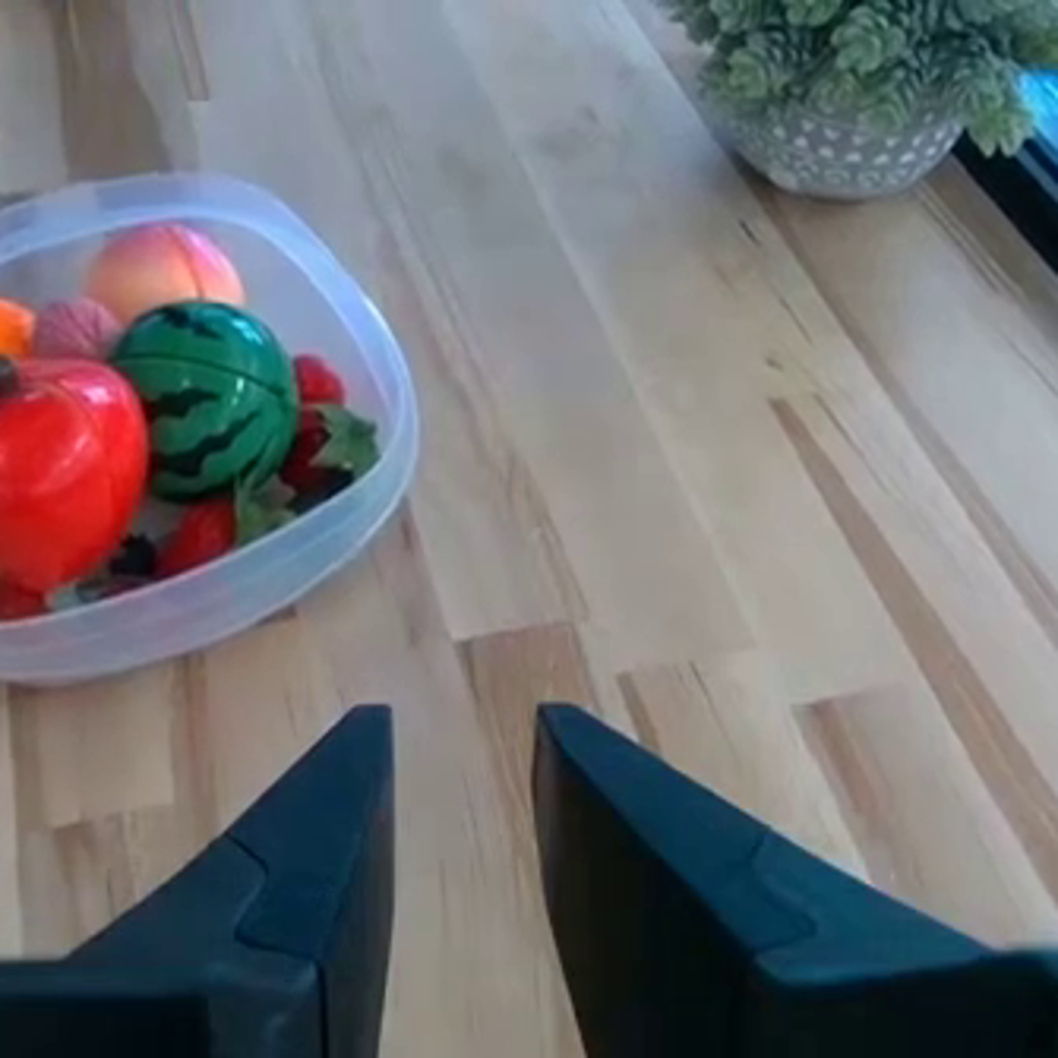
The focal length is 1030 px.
**Printed on a clear overhead transparency and flipped over, which side of the red apple would the green melon show up on, left or right?**
left

**A crop window starts centred on the image; to bring it closer to the red apple, should it slide left or right?**
left

**Which way should the camera turn, left or right, for the green melon to still be visible after whatever is at the centre of the current view has left the frame?**
left

